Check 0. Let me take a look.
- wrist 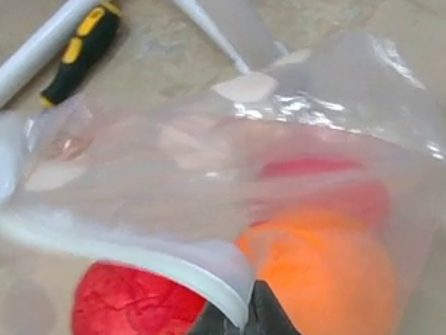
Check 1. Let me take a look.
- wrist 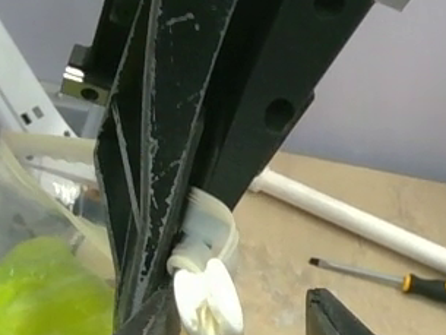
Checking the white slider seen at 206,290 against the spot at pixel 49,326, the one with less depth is the white slider seen at 206,290.
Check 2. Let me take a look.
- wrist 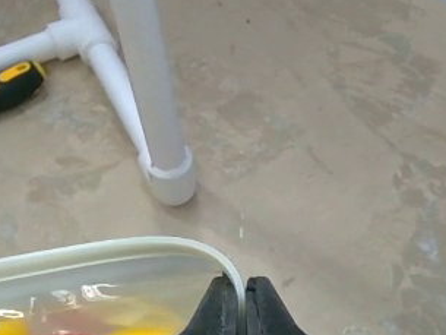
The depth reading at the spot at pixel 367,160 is 51.2 cm.
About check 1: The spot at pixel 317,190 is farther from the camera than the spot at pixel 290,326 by 10.0 cm.
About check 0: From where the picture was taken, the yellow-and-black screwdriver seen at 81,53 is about 54.5 cm away.
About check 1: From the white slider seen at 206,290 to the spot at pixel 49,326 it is 10.6 cm.
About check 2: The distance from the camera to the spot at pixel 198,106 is 55.4 cm.
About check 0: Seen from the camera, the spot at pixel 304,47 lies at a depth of 49.3 cm.
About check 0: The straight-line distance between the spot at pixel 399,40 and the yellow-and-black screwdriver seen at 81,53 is 26.3 cm.
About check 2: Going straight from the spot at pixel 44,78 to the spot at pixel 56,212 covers 14.6 cm.
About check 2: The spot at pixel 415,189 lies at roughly 49.3 cm from the camera.
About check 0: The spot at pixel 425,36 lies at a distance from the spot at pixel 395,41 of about 2.2 cm.
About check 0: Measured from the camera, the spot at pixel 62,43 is 56.6 cm away.
